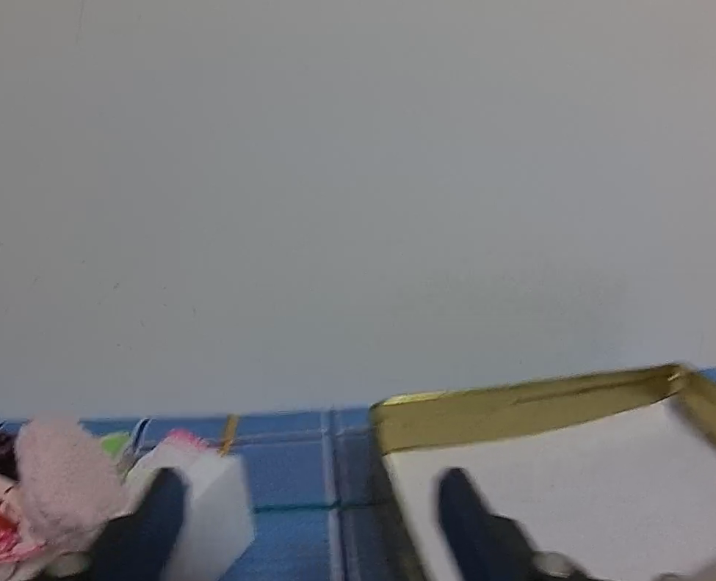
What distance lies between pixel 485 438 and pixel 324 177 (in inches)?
7.55

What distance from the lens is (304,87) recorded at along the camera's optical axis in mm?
269

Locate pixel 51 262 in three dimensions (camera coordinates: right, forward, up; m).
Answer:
(-0.224, 0.278, 0.029)

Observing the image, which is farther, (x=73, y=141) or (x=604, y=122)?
(x=604, y=122)

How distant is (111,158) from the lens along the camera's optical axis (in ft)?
0.871

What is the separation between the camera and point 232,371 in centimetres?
31.6

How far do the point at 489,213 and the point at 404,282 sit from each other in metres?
0.078

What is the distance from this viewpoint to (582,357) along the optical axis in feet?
1.120

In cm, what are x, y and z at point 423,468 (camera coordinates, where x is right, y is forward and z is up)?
(3.8, 23.5, -9.8)

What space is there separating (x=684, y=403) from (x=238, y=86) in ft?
1.272

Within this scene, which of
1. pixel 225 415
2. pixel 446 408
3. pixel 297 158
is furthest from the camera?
pixel 225 415

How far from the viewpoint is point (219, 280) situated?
296mm

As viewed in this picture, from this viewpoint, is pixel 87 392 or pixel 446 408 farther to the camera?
pixel 87 392

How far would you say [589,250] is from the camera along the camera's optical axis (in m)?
0.321

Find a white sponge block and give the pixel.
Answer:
(211,533)

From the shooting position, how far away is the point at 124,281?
0.288 meters

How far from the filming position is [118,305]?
292 mm

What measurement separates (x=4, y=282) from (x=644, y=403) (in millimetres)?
499
